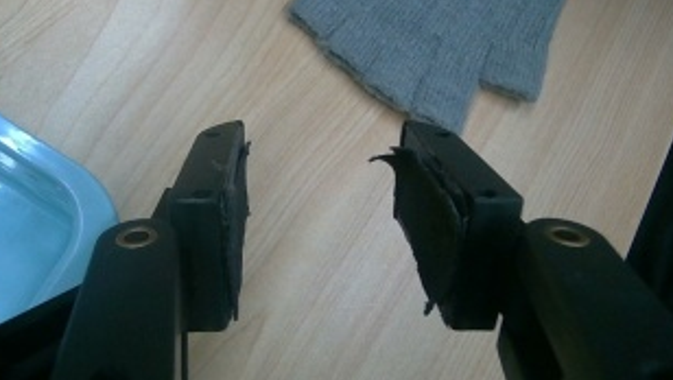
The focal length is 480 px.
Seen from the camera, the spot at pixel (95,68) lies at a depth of 17.8 cm.
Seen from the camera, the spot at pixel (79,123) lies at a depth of 17.3 cm.
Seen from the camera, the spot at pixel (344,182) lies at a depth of 19.9 cm.
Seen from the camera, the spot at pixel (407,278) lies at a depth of 19.9 cm.
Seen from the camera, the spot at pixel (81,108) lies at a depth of 17.4 cm.
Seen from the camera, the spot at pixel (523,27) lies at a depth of 24.2 cm.
